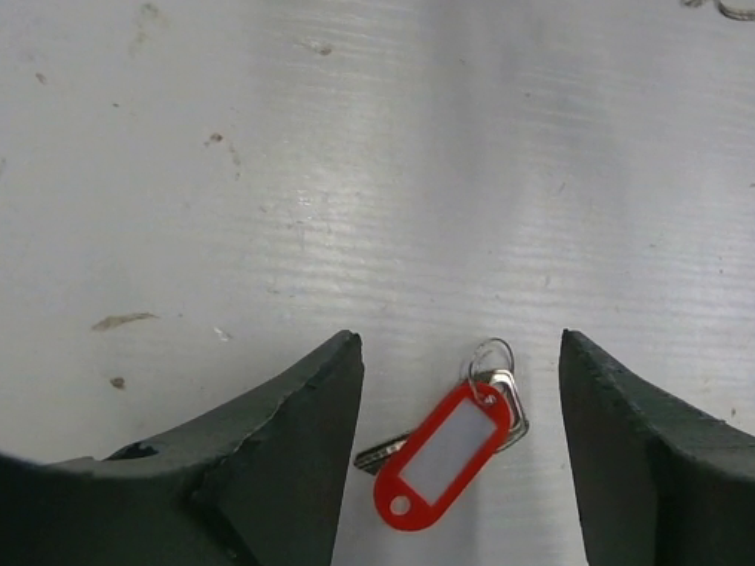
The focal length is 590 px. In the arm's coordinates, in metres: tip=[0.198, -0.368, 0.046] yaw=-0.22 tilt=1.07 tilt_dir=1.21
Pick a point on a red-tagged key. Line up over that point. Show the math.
Red-tagged key: at (421, 482)
Where the gripper would land: (441, 348)
Gap right in the image ≈ -0.006 m
Gap up in the image ≈ -0.038 m
Image right, in the arm's axes = (cos(yaw), sin(yaw)) = (cos(-0.22), sin(-0.22)) = (0.976, -0.218)
Image up, in the arm's axes = (-sin(yaw), cos(yaw)) = (0.218, 0.976)
Move = gap right × image right + gap up × image up = -0.006 × (0.976, -0.218) + (-0.038) × (0.218, 0.976) = (-0.014, -0.036) m
New position = tip + move = (0.198, -0.368) + (-0.014, -0.036) = (0.184, -0.404) m
Length of the move = √((-0.014)² + (-0.036)²) = 0.039 m
Already lined up (within 0.02 m)? 0.039 ≥ 0.02, so no
